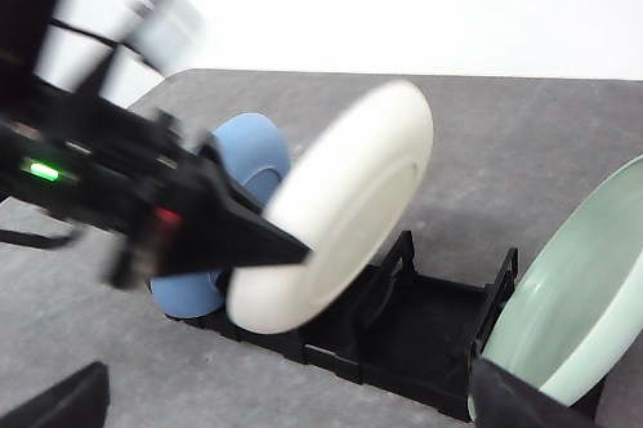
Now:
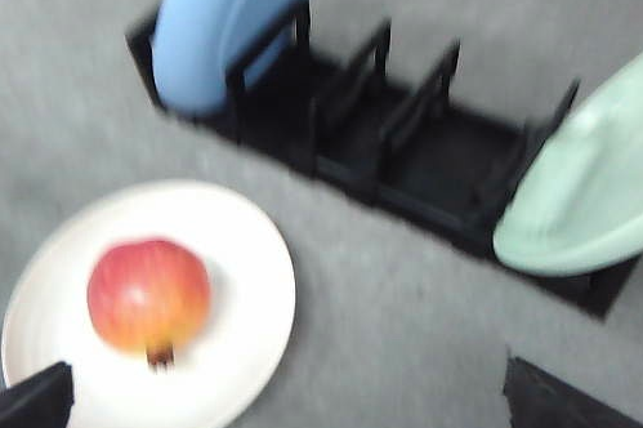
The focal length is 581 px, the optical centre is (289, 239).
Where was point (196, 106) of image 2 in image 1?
[198, 316]
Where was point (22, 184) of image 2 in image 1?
hidden
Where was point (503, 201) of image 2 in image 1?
[471, 361]
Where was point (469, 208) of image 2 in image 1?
[446, 369]
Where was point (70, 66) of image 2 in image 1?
[98, 291]
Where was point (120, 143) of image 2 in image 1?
[139, 352]
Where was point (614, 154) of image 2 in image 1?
[561, 303]
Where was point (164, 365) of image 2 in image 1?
out of view
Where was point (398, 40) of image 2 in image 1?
hidden
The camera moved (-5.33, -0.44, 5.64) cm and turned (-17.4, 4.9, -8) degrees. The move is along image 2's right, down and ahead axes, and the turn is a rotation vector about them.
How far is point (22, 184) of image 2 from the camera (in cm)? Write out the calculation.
Match in image 1: hidden, so can't triangulate
Depth by eye ~ 50.8 cm
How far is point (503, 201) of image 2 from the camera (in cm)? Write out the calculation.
Match in image 1: (471, 361)
Lens distortion: small
Without the rotation = (471, 361) rotated by (17.4, -4.9, 8) degrees = (408, 202)
Parallax in x = 408 - 503 = -95 px
Pixels from centre = 408 - 289 = 119 px
Depth = (focal length * move right - pixels from centre * move ahead) / parallax = (581 * (-5.33) - 119 * 5.64) / (-95) = (-3096.73 - 671.16) / (-95) = -3767.89 / (-95) = 39.7 cm
